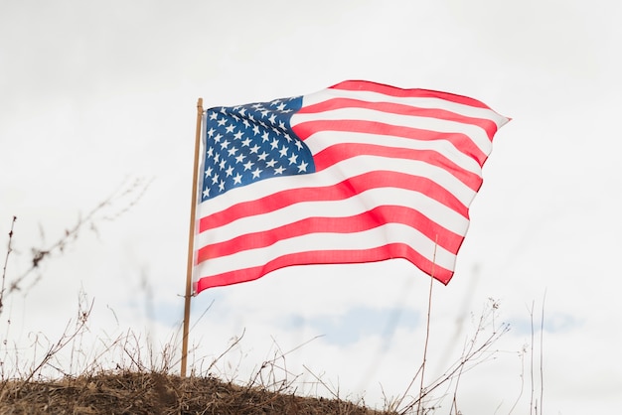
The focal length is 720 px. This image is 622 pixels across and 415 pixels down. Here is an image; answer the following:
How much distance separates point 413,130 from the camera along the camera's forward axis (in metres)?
6.67

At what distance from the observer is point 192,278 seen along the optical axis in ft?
20.8

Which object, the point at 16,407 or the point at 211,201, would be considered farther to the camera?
the point at 211,201

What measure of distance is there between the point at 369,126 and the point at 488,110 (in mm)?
1180

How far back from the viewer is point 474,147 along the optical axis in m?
6.61

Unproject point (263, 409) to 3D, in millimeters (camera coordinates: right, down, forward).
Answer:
(-349, 1496, 5312)

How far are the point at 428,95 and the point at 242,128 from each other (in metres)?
1.84

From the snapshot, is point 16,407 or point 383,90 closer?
point 16,407

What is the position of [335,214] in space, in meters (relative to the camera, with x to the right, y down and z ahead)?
(0.21, 0.07, 6.34)

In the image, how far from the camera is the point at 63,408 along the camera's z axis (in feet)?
15.4

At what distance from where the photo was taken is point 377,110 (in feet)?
22.5

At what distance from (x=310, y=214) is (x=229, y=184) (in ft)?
2.87

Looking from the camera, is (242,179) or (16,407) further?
(242,179)

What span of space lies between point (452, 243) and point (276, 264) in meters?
1.52

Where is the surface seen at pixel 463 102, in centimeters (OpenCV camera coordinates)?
(148, -102, 696)

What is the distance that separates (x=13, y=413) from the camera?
14.6ft

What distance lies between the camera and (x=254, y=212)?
6.46 m

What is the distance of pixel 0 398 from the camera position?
4.53 m

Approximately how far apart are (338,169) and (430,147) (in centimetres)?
86

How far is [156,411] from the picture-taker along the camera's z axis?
4.89m

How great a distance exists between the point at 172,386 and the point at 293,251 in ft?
5.26
